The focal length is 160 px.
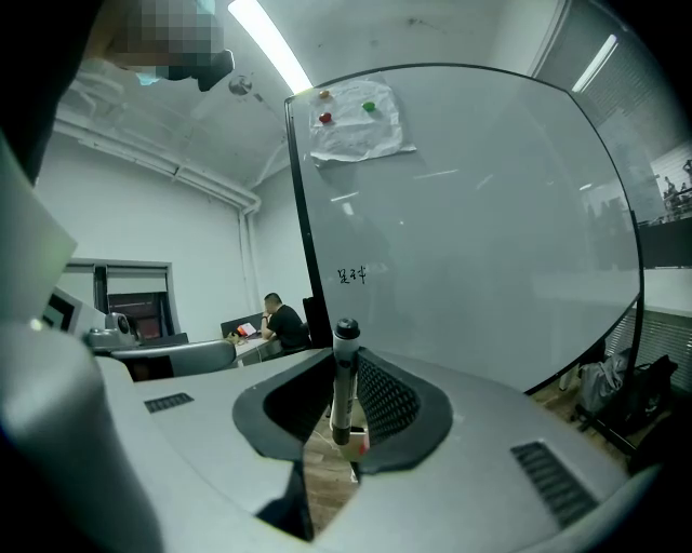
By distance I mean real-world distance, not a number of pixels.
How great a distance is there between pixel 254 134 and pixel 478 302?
307.0 cm

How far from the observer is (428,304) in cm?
25.2

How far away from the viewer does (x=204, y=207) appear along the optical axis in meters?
1.82

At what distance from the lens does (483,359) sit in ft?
0.74

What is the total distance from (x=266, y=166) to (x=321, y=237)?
9.376 ft

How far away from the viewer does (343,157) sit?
0.28 metres

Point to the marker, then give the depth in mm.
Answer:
(344, 380), 104 mm

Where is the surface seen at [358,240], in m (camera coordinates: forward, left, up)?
(0.278, -0.020, 0.057)

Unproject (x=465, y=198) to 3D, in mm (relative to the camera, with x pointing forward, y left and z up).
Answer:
(238, -211, 134)

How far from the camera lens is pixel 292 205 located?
2.39 meters

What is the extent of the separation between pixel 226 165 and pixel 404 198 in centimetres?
321.9

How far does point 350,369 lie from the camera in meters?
0.10

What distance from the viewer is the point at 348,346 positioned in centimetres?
10.1

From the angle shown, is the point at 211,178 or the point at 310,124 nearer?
the point at 310,124

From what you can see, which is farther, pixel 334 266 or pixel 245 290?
pixel 245 290

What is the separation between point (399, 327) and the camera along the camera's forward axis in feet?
0.86

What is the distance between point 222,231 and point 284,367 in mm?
2786

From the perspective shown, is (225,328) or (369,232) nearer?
(369,232)
